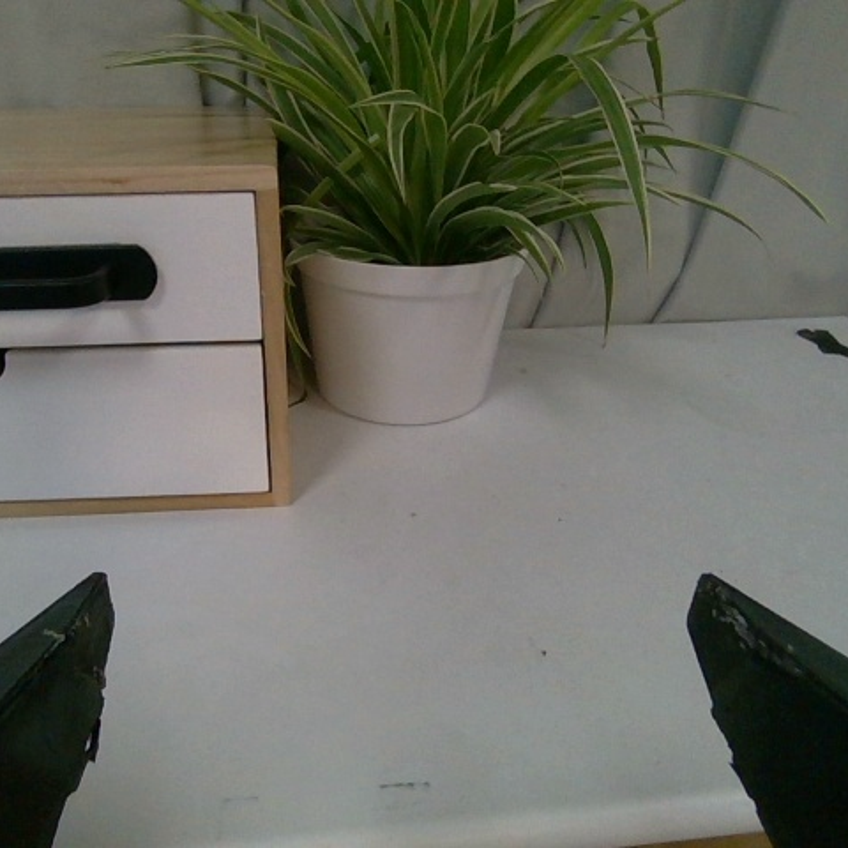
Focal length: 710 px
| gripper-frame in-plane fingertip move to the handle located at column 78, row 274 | left: 13.4 centimeters, down: 3.7 centimeters |
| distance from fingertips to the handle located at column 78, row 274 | 30.1 centimeters |
